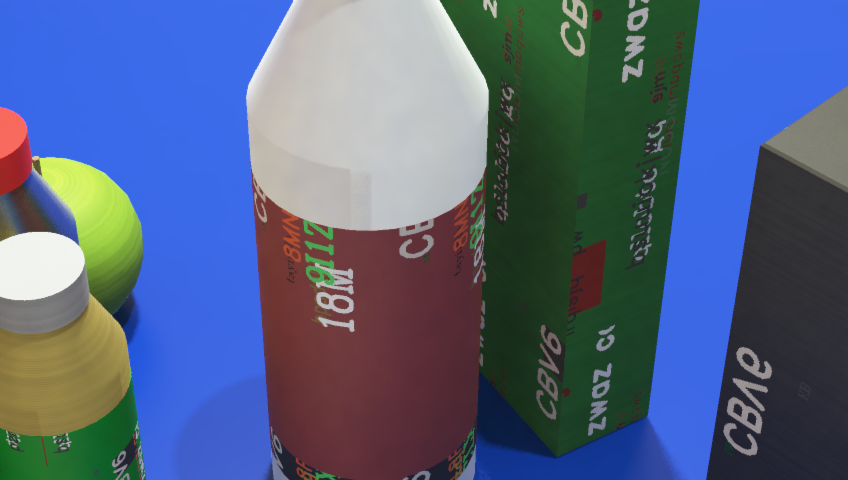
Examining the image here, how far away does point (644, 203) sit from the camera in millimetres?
548

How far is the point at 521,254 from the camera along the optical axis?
57.4cm

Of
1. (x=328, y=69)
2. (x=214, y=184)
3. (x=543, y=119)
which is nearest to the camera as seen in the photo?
(x=328, y=69)

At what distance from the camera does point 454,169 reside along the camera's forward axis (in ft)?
1.603

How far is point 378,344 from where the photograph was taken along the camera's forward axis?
0.517 meters

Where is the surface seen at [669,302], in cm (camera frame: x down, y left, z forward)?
(2.4, -9.2, 66.4)

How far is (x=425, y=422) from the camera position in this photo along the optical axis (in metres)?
0.545

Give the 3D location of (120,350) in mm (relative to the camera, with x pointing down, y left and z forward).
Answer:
(33, 90, 525)

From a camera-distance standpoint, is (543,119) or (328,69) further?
(543,119)

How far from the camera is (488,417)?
617 mm

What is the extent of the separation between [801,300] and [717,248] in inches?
8.60

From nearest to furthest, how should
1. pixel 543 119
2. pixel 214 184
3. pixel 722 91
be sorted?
pixel 543 119 → pixel 214 184 → pixel 722 91

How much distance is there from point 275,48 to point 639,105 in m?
0.110

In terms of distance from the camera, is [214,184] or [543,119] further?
[214,184]

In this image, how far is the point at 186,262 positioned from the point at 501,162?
0.548 ft

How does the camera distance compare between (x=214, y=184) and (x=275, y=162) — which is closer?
(x=275, y=162)

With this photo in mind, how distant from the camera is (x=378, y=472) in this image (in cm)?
55.3

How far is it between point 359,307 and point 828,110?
143mm

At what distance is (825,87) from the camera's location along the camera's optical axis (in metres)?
0.772

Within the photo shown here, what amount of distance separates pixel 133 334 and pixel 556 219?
18.5 centimetres

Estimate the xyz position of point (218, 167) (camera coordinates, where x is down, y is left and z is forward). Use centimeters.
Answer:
(-3.0, 8.4, 72.6)

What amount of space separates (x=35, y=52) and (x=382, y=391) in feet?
1.087

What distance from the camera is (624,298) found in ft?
1.872
